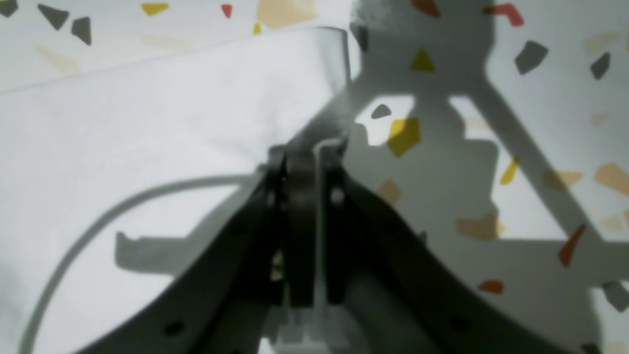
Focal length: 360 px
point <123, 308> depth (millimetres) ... 146
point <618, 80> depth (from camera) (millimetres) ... 134
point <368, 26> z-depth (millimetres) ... 132
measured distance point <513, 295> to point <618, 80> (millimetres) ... 90
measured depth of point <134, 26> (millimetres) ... 131
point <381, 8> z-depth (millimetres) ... 131
